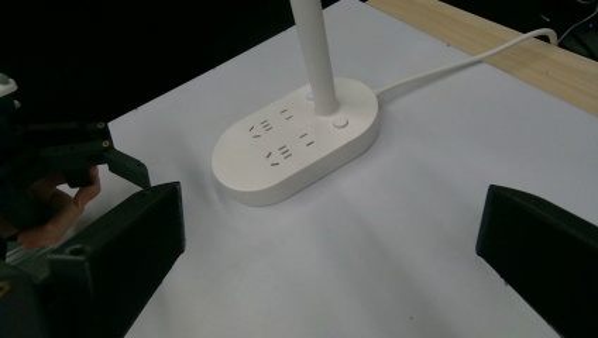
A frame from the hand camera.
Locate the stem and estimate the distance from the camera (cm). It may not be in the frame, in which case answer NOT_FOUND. (318,57), 25.3 centimetres
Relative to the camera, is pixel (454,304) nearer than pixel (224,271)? Yes.
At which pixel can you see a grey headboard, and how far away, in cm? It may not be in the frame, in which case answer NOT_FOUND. NOT_FOUND
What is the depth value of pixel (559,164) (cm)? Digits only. 25.6
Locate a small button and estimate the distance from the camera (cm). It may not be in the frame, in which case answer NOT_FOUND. (340,121), 29.7 centimetres
